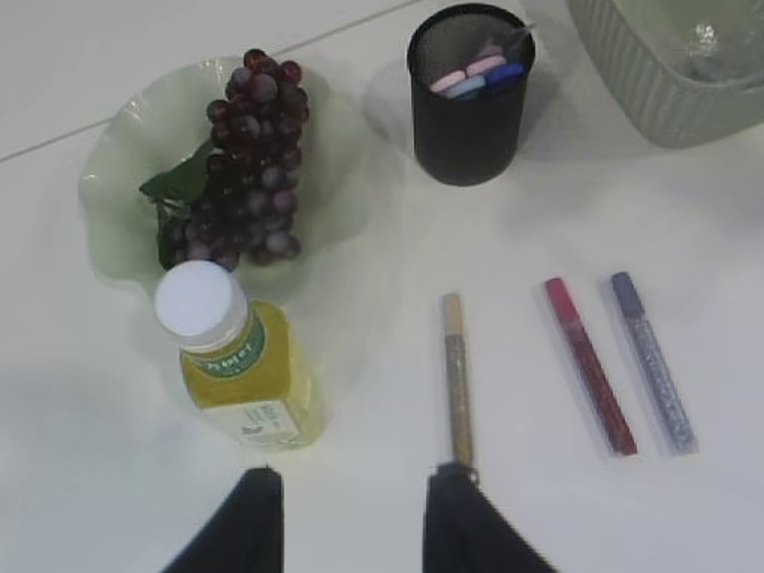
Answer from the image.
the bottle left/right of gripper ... left
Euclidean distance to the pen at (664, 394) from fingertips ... 41.6 cm
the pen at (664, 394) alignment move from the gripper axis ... right 20.7 cm; down 14.2 cm
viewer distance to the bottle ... 37.7 cm
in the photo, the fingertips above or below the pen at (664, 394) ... below
